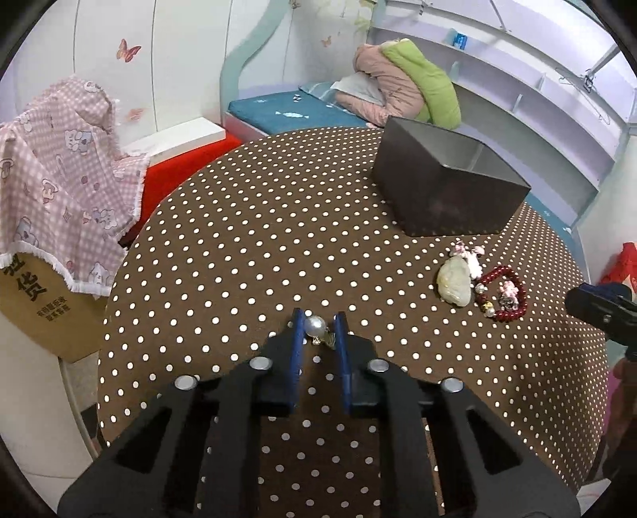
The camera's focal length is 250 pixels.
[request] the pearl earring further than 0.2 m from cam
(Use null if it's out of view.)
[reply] No.
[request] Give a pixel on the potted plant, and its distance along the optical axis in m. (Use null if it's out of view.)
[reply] null
